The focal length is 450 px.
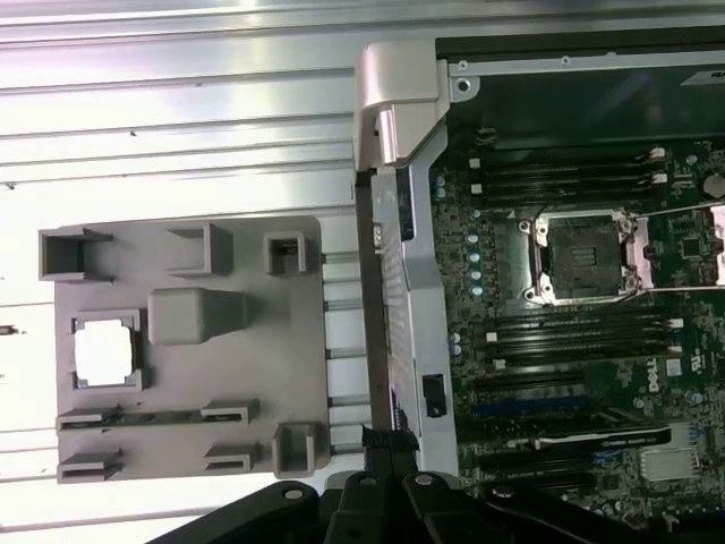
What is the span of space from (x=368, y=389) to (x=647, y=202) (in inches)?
10.85

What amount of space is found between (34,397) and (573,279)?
45.1 cm

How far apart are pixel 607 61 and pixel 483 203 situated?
0.151 metres

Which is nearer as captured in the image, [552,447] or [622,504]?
[552,447]

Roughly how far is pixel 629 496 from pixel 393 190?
0.326 metres

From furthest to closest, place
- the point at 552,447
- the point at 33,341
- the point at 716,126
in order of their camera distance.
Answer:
the point at 33,341
the point at 716,126
the point at 552,447

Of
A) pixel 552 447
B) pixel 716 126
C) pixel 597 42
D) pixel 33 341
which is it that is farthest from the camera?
pixel 33 341

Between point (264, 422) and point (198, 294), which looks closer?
point (198, 294)

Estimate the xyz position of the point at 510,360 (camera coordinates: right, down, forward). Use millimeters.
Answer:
(119, 66, 357)

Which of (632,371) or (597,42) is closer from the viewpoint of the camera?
(597,42)

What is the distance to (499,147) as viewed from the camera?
36.5cm

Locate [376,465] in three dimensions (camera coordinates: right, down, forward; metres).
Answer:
(0.005, 0.056, 0.134)

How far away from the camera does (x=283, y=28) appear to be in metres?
0.383

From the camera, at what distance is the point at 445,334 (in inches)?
8.14

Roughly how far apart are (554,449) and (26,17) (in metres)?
0.535

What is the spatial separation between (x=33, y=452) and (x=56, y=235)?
18.4cm

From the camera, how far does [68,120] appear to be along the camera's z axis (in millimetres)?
375

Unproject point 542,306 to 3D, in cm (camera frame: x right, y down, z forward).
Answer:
(14.6, 2.3, 36.1)

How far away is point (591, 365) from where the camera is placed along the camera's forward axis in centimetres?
36.0

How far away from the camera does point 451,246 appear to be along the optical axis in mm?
362

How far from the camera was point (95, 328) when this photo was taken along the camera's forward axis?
34.8 cm

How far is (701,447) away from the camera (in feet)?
1.184

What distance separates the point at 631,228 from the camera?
36.1cm
